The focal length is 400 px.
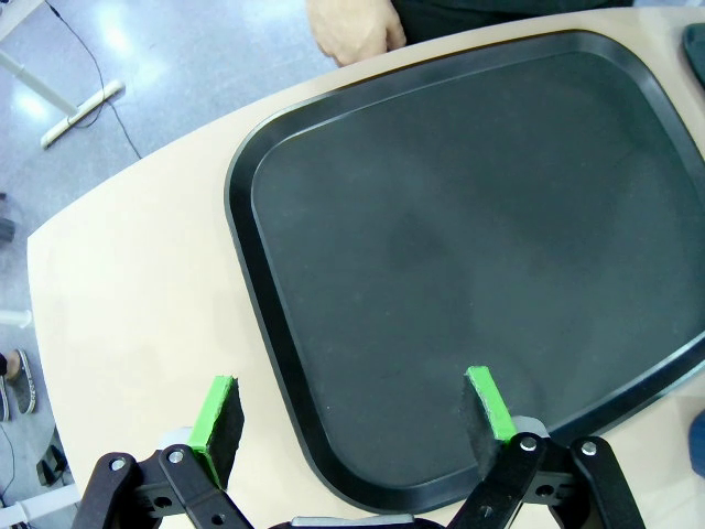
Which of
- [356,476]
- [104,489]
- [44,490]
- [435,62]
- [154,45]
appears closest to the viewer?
[104,489]

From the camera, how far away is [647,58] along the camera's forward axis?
24.4cm

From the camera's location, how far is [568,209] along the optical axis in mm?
227

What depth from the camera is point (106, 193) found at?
271 mm

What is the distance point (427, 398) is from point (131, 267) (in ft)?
0.72

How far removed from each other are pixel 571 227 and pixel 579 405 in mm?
111

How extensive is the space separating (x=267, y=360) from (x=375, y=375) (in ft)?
0.22

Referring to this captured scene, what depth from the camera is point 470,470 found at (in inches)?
8.18

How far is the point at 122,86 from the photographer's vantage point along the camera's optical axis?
1.37m

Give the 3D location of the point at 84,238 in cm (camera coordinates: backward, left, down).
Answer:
(-26.6, 21.2, -2.6)

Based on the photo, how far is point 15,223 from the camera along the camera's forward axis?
1342 millimetres

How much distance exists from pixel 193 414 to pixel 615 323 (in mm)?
277

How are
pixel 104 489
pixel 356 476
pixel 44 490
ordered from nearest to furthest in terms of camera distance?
pixel 104 489 → pixel 356 476 → pixel 44 490

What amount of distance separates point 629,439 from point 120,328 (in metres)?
0.36

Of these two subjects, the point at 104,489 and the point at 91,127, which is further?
the point at 91,127

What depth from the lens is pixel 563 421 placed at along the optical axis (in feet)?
0.68

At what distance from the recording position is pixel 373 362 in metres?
0.23

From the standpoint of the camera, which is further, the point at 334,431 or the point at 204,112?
the point at 204,112

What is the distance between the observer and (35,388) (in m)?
1.19

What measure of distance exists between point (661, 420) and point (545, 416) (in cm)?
9.8

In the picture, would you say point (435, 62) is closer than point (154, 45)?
Yes

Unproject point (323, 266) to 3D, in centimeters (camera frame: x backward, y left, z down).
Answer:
(-23.8, 1.7, -0.3)

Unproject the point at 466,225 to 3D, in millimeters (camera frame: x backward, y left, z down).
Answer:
(-233, -69, -28)
